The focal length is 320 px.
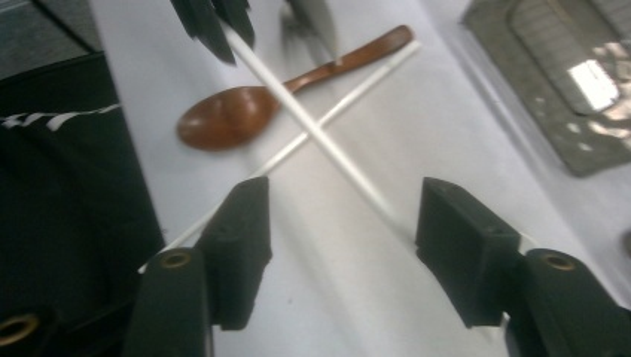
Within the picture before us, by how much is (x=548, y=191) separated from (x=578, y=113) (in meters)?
0.05

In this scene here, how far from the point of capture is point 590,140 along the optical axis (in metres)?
0.20

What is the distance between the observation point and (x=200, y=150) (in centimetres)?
22.0

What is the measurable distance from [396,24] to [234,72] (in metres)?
0.13

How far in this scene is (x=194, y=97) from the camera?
0.23 metres

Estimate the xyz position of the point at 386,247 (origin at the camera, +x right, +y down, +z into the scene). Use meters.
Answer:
(0.045, 0.044, 0.206)

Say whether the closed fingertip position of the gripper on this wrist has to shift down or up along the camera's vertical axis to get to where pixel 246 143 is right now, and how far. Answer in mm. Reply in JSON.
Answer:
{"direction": "up", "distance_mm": 31}

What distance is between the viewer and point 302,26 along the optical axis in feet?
0.80

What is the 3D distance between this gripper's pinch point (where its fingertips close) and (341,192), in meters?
0.10

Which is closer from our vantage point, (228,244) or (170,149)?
(228,244)

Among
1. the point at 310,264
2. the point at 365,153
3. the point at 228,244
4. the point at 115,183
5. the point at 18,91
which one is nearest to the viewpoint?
the point at 228,244

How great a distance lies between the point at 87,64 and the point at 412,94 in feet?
1.18

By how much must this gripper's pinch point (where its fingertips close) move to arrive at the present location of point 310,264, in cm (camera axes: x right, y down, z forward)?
(-1.2, 4.7, 8.9)

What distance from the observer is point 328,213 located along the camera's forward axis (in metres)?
0.21

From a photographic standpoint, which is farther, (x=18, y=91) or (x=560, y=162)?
(x=18, y=91)

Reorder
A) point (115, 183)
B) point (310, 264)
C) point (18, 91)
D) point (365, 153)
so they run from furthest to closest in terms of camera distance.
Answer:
point (18, 91)
point (115, 183)
point (365, 153)
point (310, 264)

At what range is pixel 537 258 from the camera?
66 mm

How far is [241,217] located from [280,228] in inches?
5.22

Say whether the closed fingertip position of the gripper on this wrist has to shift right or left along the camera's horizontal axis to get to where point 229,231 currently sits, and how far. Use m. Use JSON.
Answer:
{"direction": "left", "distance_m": 0.028}

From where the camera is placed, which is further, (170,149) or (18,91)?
(18,91)

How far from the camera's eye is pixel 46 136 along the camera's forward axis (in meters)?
0.26

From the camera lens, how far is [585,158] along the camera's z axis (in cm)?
20.7

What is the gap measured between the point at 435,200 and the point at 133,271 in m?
0.24

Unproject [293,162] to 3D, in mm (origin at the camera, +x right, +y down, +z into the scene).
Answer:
(-14, -11, 219)

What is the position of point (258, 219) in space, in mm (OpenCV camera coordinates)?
(-14, 10, 82)

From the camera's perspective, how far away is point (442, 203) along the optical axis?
0.286 ft

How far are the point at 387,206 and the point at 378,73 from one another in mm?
99
